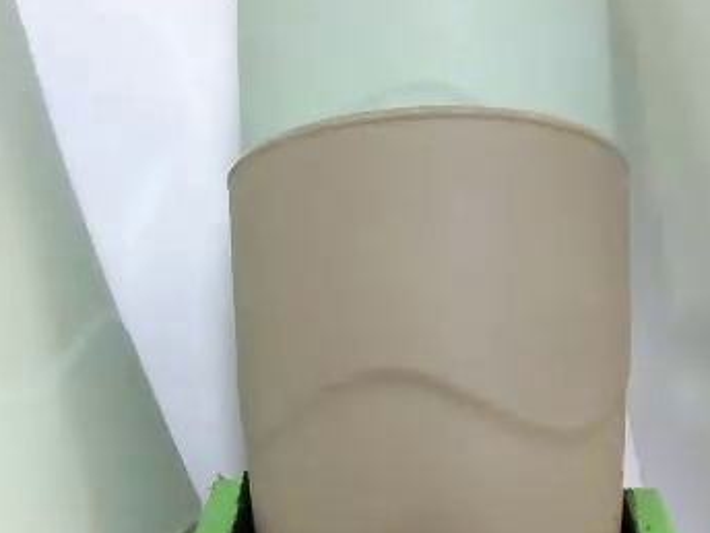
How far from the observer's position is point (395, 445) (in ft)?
0.32

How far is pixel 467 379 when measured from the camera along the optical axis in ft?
0.31

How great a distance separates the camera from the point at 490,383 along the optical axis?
94 millimetres

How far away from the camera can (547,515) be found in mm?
100

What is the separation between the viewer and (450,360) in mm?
94

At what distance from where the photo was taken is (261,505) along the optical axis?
115mm
